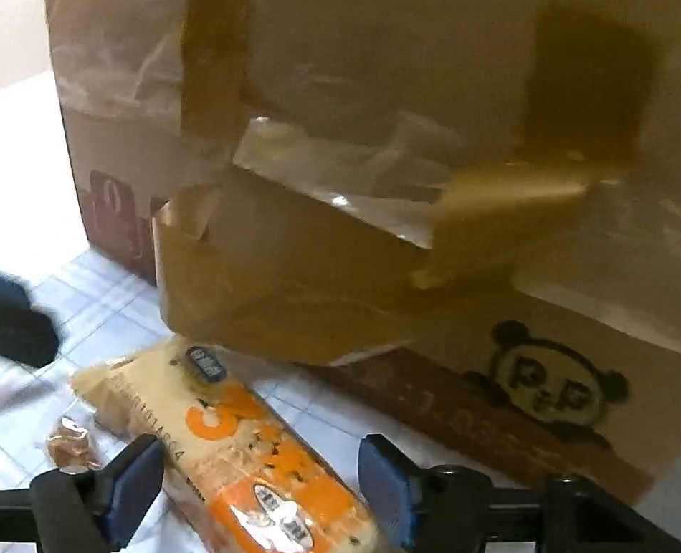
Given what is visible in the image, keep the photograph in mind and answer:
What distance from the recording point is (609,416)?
14.8cm

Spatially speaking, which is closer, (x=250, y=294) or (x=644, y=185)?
(x=644, y=185)

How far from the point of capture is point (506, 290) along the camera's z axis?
13.7 cm

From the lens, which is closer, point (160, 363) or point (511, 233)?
point (511, 233)

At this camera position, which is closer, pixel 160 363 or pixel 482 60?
pixel 482 60

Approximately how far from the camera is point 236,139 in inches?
6.50

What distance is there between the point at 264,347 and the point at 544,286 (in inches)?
3.11

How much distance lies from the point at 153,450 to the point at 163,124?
12.4 cm

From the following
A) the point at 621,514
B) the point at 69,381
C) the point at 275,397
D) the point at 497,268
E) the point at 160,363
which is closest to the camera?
the point at 621,514

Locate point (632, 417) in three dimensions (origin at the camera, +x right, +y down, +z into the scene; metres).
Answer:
(0.091, 0.041, 0.143)

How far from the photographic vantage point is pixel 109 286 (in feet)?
0.811

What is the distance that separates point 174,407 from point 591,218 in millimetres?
120

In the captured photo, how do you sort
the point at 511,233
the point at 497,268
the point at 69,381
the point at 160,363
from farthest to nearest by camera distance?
the point at 69,381
the point at 160,363
the point at 497,268
the point at 511,233

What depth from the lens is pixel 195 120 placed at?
174 millimetres

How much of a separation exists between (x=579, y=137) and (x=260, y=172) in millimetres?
94

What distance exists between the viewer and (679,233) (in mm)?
111

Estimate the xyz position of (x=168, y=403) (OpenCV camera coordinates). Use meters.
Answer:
(-0.048, 0.035, 0.141)

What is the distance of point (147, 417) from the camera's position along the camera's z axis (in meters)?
0.139

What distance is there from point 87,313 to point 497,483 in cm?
19.3

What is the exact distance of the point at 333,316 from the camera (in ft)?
0.467

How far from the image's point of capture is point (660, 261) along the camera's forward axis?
117mm

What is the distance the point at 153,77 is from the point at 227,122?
41mm

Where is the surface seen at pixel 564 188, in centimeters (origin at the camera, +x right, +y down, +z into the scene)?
(4.5, -1.8, 9.9)
